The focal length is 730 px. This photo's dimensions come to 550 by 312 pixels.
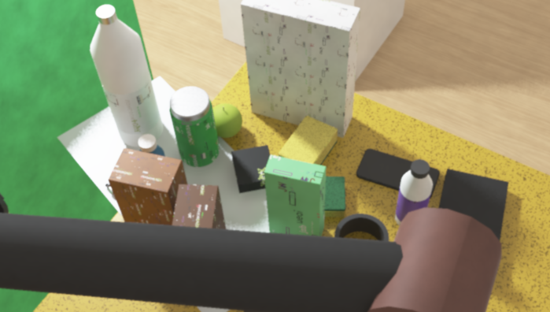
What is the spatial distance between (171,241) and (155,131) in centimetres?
80.9

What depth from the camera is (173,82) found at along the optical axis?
108.59 inches

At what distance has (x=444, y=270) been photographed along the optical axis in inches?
22.62

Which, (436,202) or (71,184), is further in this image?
(71,184)

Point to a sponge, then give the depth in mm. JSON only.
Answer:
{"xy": [310, 142], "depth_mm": 1370}

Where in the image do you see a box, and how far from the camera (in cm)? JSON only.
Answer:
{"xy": [300, 56], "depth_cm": 128.7}

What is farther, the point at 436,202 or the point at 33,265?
the point at 436,202

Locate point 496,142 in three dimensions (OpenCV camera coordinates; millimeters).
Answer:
(767, -48, 2535)

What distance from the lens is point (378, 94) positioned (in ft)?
8.802

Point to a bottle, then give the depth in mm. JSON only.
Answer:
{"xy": [125, 78], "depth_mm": 1273}

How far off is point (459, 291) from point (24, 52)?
1.147 meters

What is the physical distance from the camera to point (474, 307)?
22.51 inches

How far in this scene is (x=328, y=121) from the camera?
1.401 meters

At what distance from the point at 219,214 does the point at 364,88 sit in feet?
5.260

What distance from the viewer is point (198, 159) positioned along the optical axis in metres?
1.368

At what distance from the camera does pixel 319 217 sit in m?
1.215

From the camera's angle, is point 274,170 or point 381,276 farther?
point 274,170

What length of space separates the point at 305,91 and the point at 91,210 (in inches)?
32.63

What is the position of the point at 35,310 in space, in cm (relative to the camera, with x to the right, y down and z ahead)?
(-40.4, 26.1, 123.3)

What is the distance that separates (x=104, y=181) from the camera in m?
1.383
